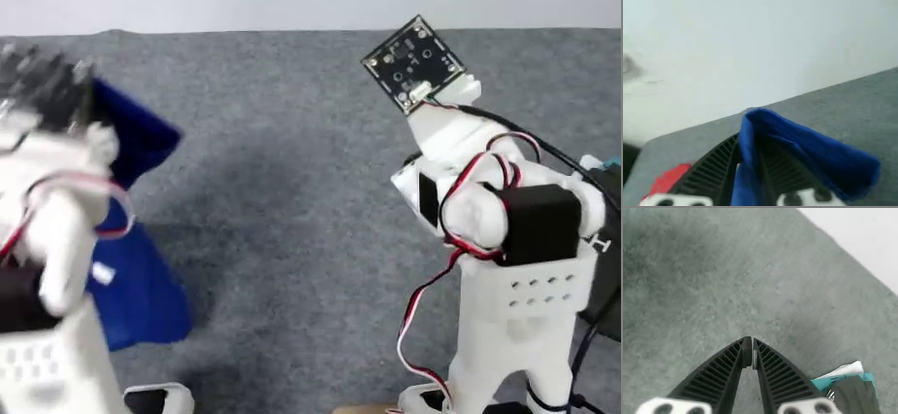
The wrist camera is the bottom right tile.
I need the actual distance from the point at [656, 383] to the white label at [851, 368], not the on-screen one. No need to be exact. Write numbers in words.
thirty-five centimetres
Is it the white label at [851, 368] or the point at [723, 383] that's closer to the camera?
the point at [723, 383]
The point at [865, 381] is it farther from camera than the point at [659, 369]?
yes
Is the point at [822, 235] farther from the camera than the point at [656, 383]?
yes
